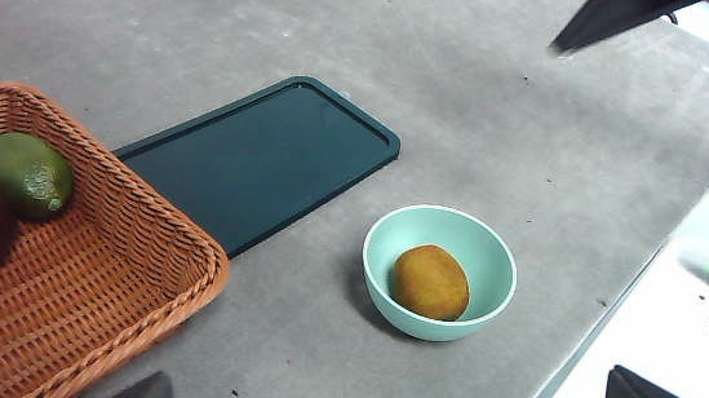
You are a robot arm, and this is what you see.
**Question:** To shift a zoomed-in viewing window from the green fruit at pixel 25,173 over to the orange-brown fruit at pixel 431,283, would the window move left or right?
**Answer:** right

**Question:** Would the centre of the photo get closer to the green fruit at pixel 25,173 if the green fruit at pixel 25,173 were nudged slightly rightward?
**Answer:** yes

